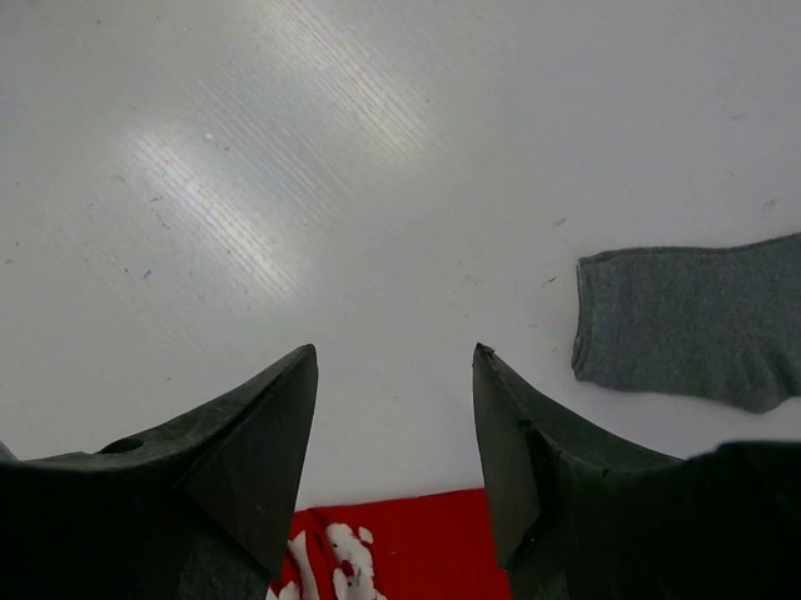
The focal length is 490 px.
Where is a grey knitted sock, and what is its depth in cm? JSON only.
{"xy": [688, 321], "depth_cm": 29.0}
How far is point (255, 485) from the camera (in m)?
0.09
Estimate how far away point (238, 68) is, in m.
0.32
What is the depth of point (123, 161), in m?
0.33
